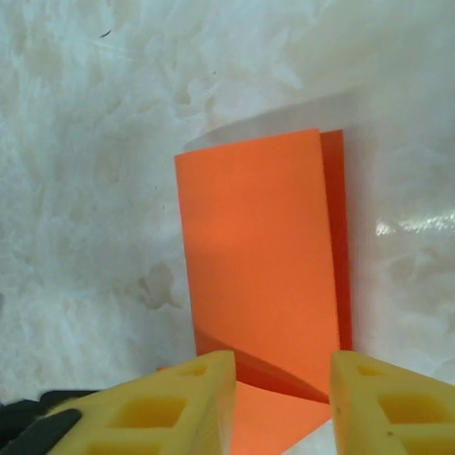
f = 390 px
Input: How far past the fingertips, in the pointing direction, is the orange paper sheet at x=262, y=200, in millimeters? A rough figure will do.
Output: approx. 65 mm
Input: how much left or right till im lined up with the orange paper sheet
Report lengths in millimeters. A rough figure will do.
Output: left 7 mm
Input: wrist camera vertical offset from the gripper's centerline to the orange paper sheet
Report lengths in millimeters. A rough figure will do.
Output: up 17 mm
